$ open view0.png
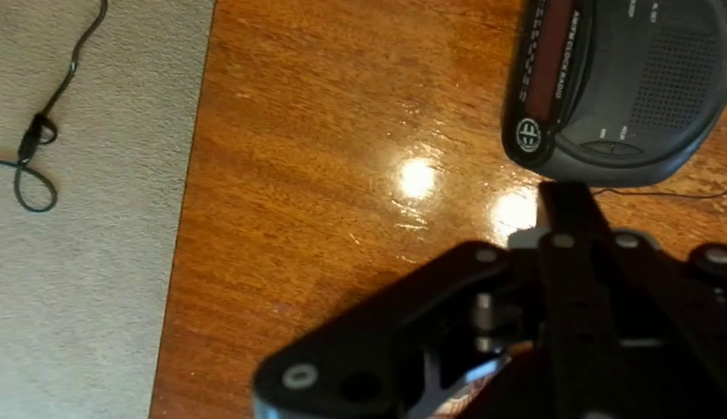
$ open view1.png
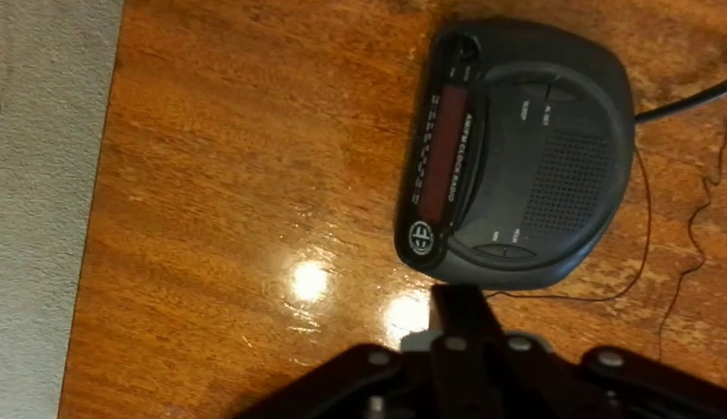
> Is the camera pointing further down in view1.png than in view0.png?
No.
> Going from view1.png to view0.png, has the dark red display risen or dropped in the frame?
Risen.
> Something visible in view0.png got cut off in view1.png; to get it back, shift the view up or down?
Down.
